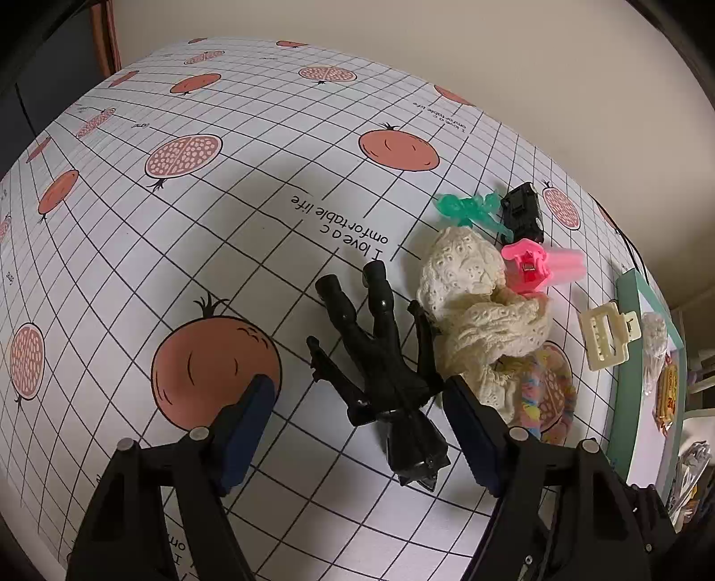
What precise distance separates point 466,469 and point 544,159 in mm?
376

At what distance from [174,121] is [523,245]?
31.9 cm

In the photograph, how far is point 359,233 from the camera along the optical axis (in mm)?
162

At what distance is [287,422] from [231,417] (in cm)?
4.6

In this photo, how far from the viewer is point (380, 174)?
185 millimetres

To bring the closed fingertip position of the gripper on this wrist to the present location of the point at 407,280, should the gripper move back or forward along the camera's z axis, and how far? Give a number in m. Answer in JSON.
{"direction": "forward", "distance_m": 0.025}

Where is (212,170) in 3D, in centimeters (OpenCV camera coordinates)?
(-10.5, -10.0, 16.3)

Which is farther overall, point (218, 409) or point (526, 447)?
point (218, 409)

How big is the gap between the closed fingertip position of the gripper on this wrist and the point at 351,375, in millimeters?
3

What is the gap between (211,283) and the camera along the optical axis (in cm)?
13.5

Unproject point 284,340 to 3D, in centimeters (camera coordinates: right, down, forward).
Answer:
(-3.5, 1.6, 13.1)

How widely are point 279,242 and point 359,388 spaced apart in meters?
0.09

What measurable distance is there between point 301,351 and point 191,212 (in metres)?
0.12

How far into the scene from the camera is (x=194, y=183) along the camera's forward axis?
0.16 metres

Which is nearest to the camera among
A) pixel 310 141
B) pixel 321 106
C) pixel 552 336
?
pixel 552 336

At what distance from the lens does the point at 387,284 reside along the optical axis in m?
0.14

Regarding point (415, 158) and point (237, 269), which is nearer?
point (237, 269)

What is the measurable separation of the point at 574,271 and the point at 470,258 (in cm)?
11.5

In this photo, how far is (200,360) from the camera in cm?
12.0

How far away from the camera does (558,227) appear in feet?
0.70

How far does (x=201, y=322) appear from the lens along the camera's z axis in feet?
0.41

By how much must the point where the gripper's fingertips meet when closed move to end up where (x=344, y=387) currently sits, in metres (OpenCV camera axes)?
(-0.005, 0.001, -0.011)

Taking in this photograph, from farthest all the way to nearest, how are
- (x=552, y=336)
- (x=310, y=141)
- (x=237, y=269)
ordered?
(x=310, y=141) → (x=552, y=336) → (x=237, y=269)

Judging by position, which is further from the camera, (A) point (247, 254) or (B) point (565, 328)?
(B) point (565, 328)

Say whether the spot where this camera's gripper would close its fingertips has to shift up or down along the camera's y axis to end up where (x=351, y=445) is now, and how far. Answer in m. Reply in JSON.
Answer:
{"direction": "down", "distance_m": 0.030}

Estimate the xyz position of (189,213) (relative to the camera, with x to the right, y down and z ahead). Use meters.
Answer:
(-0.108, -0.061, 0.147)

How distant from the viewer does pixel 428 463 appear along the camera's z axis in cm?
9.6
